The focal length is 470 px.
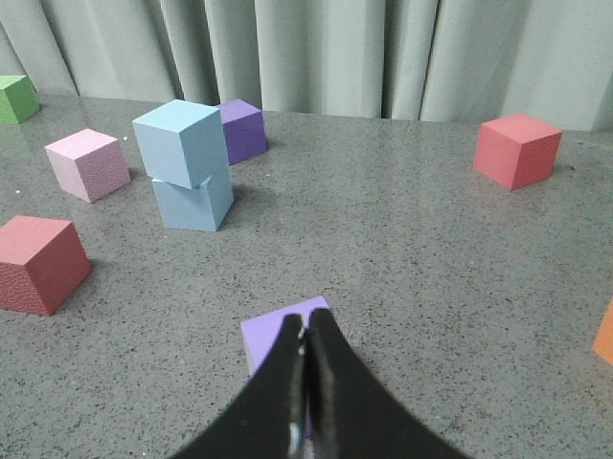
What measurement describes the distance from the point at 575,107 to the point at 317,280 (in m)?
0.467

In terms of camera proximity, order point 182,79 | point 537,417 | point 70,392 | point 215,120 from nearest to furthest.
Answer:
point 537,417 → point 70,392 → point 215,120 → point 182,79

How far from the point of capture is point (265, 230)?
50.3 centimetres

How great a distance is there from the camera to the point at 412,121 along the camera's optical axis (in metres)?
0.706

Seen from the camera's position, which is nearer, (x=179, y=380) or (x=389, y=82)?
(x=179, y=380)

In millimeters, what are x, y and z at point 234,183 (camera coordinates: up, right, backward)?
(44, -87, -588)

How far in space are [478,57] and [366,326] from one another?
0.453 m

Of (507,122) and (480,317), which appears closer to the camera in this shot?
(480,317)

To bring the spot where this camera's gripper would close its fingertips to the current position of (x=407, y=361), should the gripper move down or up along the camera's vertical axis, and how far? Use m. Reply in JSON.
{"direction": "down", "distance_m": 0.077}

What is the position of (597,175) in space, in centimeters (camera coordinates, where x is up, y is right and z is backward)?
(5.0, 34.3, -55.7)

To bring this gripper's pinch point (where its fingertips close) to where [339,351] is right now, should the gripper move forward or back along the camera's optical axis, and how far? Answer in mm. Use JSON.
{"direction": "back", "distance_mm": 25}

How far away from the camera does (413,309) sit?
1.315 ft

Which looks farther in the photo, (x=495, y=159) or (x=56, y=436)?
(x=495, y=159)

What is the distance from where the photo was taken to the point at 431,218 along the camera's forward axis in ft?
1.656

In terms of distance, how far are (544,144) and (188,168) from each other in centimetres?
38.3

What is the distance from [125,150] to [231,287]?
0.341 meters

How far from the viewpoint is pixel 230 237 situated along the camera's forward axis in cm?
49.7

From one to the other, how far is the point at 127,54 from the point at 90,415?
2.062ft

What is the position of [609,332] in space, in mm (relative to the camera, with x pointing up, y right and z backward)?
(-81, 219, -340)

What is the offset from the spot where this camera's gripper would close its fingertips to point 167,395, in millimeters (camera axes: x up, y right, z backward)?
(-97, -102, -230)

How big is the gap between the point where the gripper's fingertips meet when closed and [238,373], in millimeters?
261

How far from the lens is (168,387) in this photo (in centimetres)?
35.1

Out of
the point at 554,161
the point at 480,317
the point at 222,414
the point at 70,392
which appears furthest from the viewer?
the point at 554,161

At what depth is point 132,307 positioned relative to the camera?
42.0cm

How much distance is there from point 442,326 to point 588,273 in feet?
0.502

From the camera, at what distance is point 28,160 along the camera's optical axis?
0.664 meters

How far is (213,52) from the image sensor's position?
752 mm
